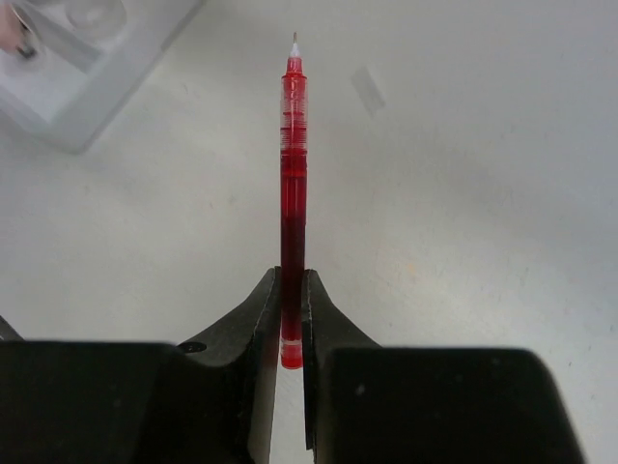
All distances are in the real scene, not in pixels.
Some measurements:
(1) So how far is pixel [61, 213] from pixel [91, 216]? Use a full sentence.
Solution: The real-world distance between pixel [61, 213] and pixel [91, 216] is approximately 32 millimetres.
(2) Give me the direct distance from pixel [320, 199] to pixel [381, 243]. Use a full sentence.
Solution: The distance separating pixel [320, 199] and pixel [381, 243] is roughly 62 millimetres.
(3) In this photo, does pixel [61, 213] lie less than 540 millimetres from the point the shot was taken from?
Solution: Yes
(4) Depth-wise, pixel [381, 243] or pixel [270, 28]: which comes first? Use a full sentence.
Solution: Comparing pixel [381, 243] and pixel [270, 28], the smaller distance from the camera belongs to pixel [381, 243].
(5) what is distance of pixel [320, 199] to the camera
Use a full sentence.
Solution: Measured from the camera, pixel [320, 199] is 313 millimetres away.
